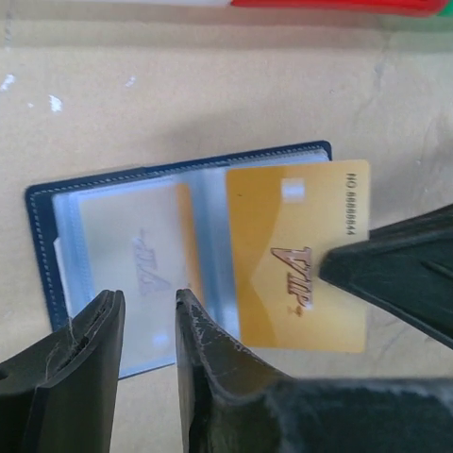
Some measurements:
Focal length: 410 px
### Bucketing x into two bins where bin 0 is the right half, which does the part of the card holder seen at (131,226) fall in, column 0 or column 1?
column 1

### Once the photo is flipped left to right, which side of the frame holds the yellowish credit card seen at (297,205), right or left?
left

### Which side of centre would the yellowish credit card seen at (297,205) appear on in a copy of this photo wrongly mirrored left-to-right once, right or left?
left

